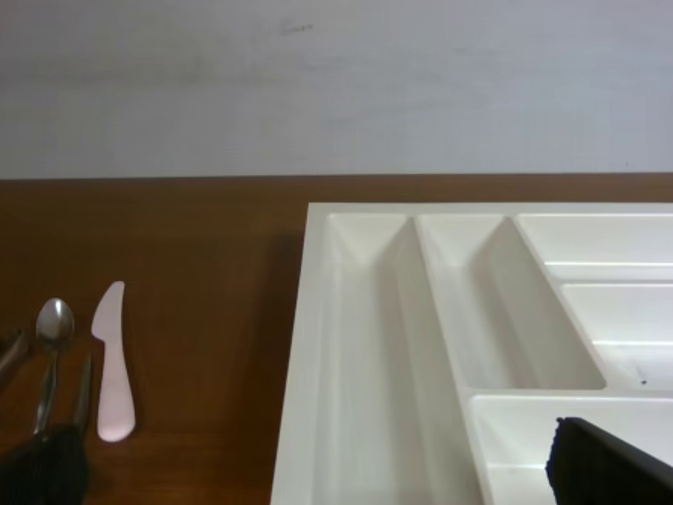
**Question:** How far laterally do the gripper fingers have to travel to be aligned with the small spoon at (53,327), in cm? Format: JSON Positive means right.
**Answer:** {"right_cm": -20.3}

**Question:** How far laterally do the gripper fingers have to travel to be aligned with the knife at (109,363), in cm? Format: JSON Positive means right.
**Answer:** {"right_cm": -14.8}

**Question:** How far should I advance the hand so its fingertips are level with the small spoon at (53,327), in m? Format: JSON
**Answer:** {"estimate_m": 0.242}

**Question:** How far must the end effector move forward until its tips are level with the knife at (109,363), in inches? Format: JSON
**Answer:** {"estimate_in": 8.1}

